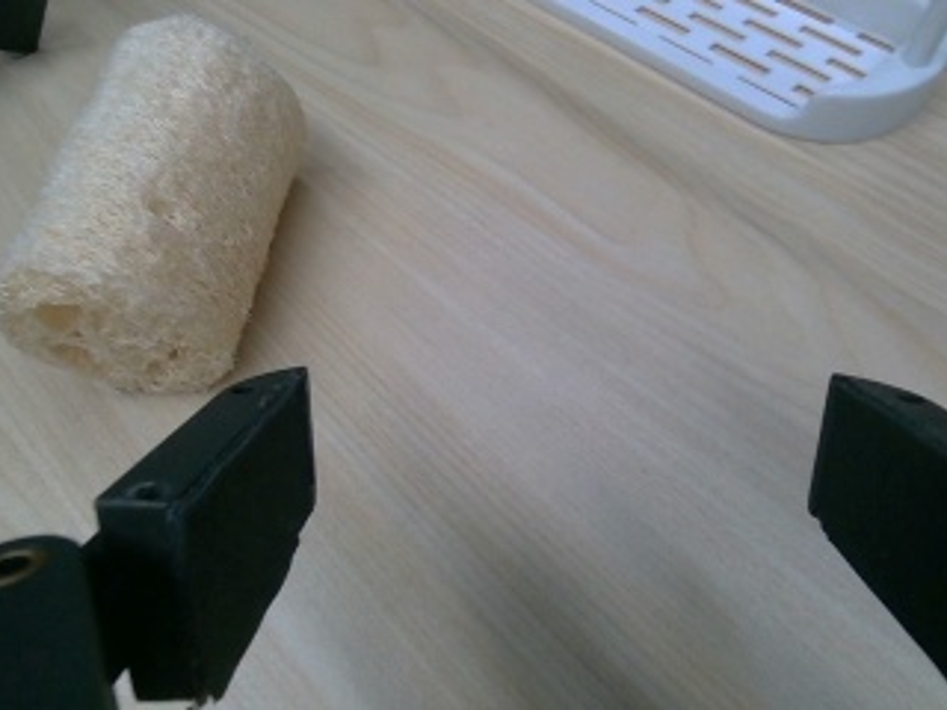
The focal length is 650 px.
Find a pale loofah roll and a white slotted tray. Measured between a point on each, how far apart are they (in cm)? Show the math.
Pale loofah roll: pixel (128, 273), depth ≈ 12.6 cm
White slotted tray: pixel (824, 72), depth ≈ 20.3 cm
Offset across the image ≈ 19.1 cm
Depth offset = 20.3 - 12.6 = 7.7 cm
Distance = sqrt(offset across the image^2 + depth offset^2) = sqrt(19.1^2 + 7.7^2) = 20.6 cm
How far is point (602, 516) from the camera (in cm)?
13.8
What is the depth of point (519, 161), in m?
0.194
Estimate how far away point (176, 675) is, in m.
0.064
